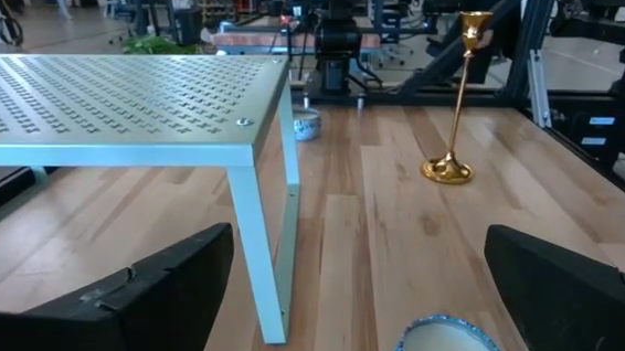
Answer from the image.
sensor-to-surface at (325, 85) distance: 28.5 in
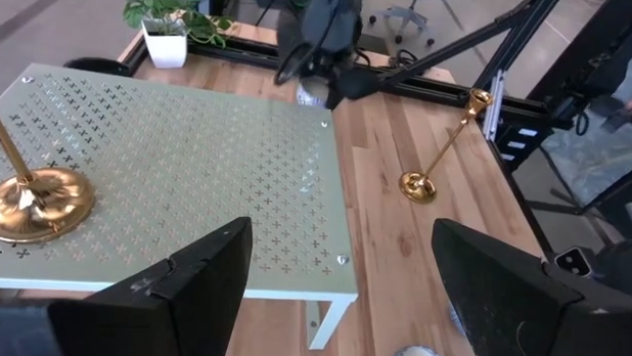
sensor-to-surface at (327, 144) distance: 14.3 in
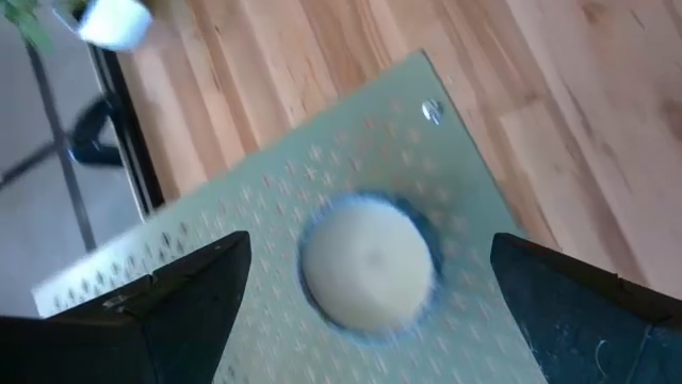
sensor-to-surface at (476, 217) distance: 6.1 in
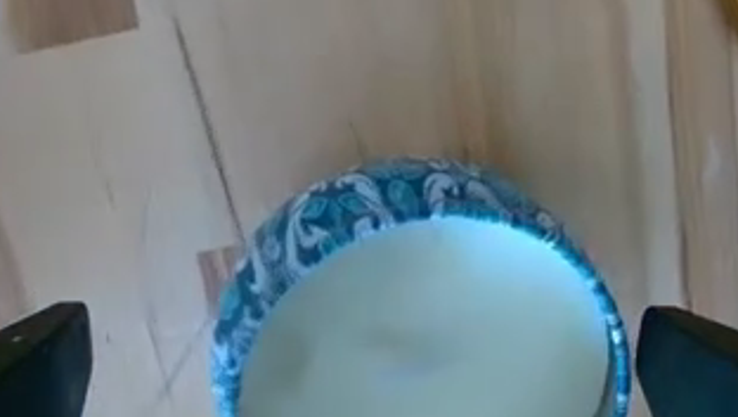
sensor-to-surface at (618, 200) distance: 5.6 in
